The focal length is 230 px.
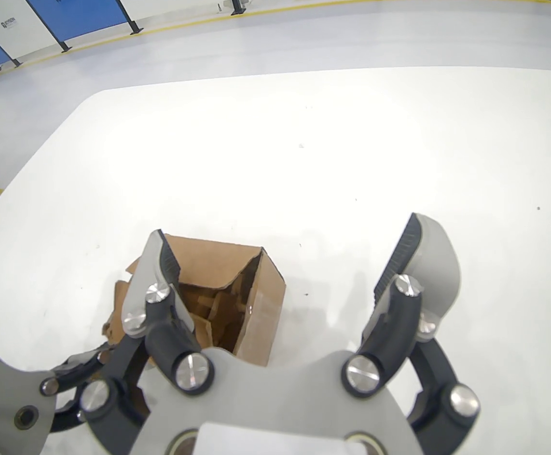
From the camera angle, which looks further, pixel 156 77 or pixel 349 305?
pixel 156 77

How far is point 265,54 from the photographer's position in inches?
72.44

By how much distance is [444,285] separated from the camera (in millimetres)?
77

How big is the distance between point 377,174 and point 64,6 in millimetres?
4665

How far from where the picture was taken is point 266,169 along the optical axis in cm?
28.9

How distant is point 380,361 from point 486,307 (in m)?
0.176

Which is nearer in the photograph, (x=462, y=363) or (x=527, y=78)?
(x=462, y=363)

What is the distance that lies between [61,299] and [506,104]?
0.591 meters

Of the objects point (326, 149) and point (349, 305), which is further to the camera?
point (326, 149)

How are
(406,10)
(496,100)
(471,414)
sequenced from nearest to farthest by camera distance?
(471,414) < (496,100) < (406,10)

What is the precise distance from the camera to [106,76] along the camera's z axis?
89.97 inches

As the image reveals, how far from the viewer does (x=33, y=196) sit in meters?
0.355

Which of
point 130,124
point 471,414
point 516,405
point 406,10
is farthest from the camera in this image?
point 406,10

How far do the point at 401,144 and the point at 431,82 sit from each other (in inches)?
5.51

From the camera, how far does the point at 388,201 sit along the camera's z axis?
0.240m

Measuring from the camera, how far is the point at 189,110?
389 mm

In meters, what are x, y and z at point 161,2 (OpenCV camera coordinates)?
(-1.341, -2.647, 2.488)

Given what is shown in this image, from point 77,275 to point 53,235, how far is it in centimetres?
9.3

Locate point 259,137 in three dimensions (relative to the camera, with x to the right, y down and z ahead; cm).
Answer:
(-2.0, -12.5, 32.2)

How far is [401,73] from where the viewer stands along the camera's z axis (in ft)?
1.120

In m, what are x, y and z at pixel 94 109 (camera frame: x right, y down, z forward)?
(-0.383, -0.249, 0.463)

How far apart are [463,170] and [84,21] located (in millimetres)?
4648

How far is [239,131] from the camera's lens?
33.6 centimetres
